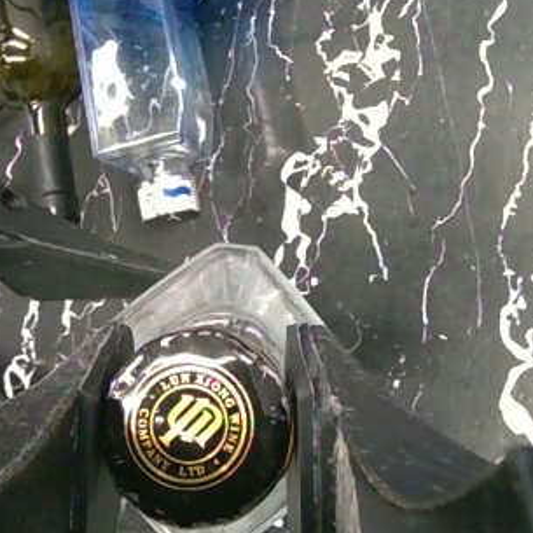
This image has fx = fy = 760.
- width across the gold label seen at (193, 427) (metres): 0.017
